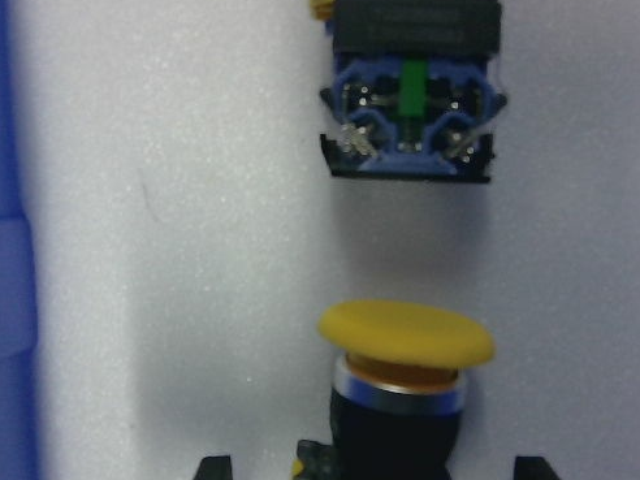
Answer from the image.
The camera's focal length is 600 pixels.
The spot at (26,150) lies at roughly 6 in from the camera.
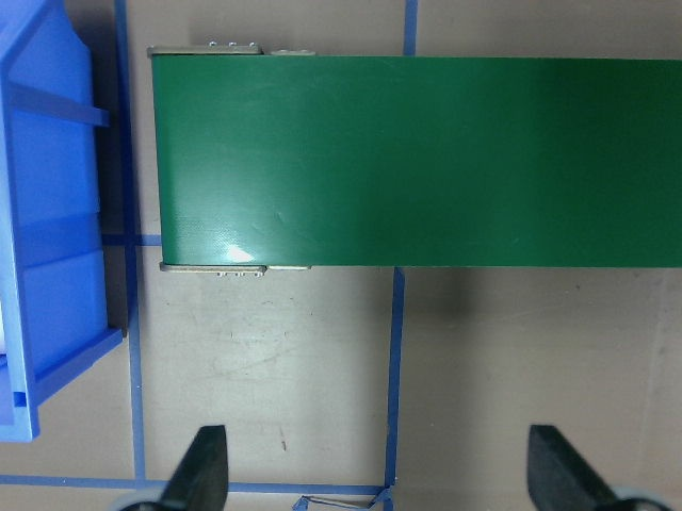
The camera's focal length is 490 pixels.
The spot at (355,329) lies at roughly 18 in from the camera.
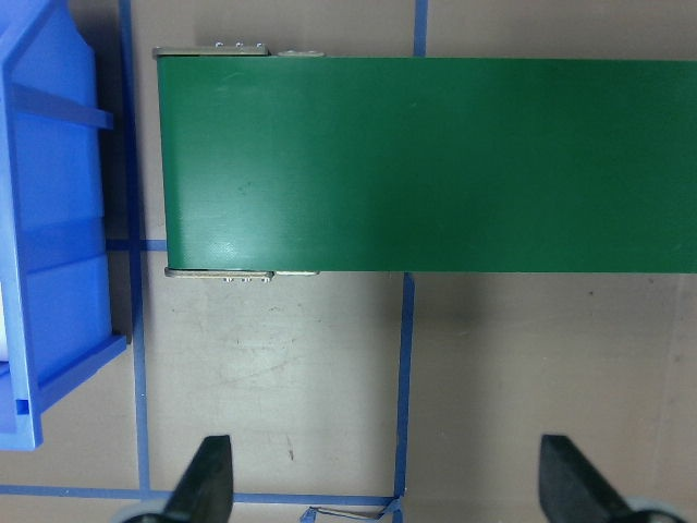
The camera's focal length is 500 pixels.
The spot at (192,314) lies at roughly 18 in from the camera.
